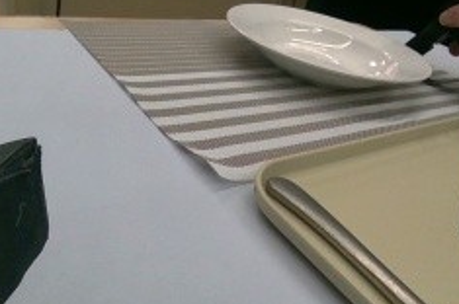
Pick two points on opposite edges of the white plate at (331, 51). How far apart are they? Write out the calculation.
Actual size ~ 18.6 cm
Edge pixels: (234, 25), (424, 77)
Size in pixels = sqrt((424 - 234)**2 + (77 - 25)**2) = 197 px
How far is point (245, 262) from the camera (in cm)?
19.5
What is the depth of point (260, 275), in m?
0.190
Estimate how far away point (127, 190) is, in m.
0.223
